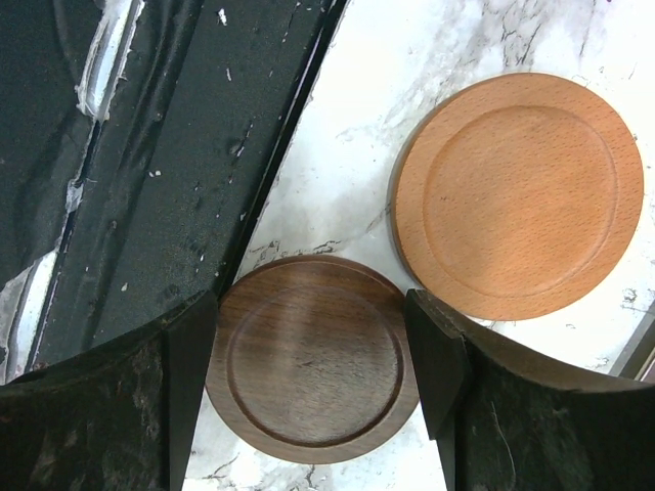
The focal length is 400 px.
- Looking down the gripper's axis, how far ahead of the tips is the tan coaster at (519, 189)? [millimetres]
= 25
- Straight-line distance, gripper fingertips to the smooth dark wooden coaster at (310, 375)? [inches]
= 1.4
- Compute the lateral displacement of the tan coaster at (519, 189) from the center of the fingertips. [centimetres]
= 7.5 right
